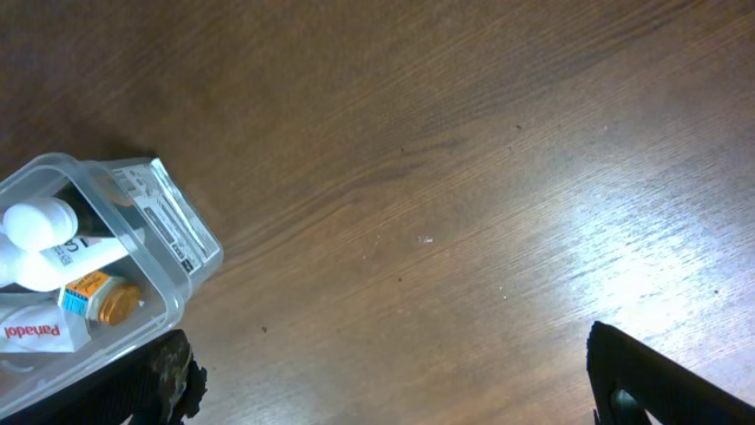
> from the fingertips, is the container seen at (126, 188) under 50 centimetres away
yes
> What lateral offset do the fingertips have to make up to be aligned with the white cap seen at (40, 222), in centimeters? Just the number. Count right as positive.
-19.7
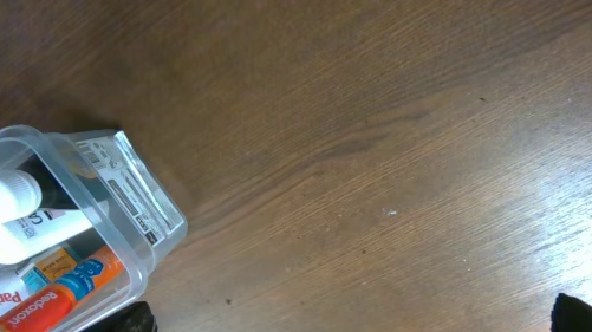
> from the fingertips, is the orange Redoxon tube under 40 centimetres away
yes
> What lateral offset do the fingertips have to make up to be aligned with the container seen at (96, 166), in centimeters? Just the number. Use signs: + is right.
-16.9
